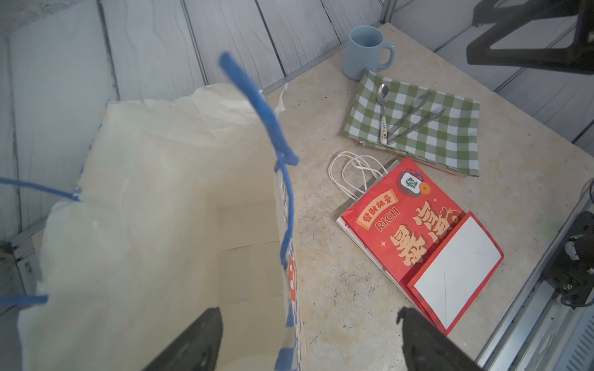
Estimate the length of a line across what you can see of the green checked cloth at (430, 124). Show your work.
Physical size ≈ 30.5 cm
Edges: (353, 103), (476, 138)
Size in pixels = √((476 − 353)² + (138 − 103)²) = 128 px
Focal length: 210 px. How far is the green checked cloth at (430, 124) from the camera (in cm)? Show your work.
Depth = focal length × physical size ÷ size in pixels = 210 × 30.5 ÷ 128 = 50.0 cm
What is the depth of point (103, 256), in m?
0.187
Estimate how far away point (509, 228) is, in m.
0.439
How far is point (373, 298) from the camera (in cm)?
38.2
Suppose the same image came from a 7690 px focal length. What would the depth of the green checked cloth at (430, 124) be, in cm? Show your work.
Depth = focal length × physical size ÷ size in pixels = 7690 × 30.5 ÷ 128 = 1832.4 cm
